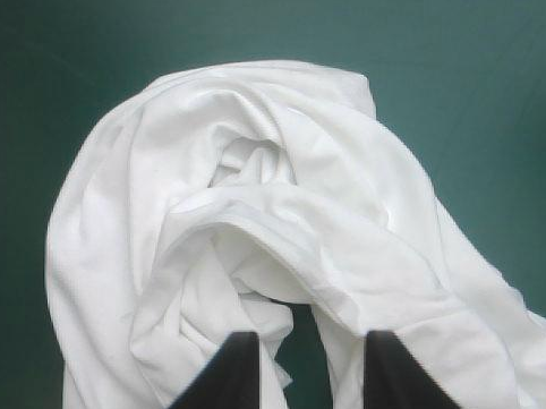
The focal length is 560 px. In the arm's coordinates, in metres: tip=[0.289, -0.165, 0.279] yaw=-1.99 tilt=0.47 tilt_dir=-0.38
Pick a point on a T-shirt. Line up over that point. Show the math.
T-shirt: at (293, 206)
Where the gripper would land: (321, 318)
Gap right in the picture: about -0.012 m
Gap up in the picture: about 0.057 m
Picture right, in the arm's axes = (cos(yaw), sin(yaw)) = (cos(-1.99), sin(-1.99)) = (-0.407, -0.913)
Picture up, in the arm's axes = (-sin(yaw), cos(yaw)) = (0.913, -0.407)
Move = gap right * picture right + gap up * picture up = -0.012 * (-0.407, -0.913) + 0.057 * (0.913, -0.407) = (0.057, -0.012) m
New position = tip + move = (0.289, -0.165) + (0.057, -0.012) = (0.346, -0.177) m
Distance to move = sqrt(0.057^2 + (-0.012)^2) = 0.058 m
Lined up before the move (within 0.02 m)? 0.058 >= 0.02, so no
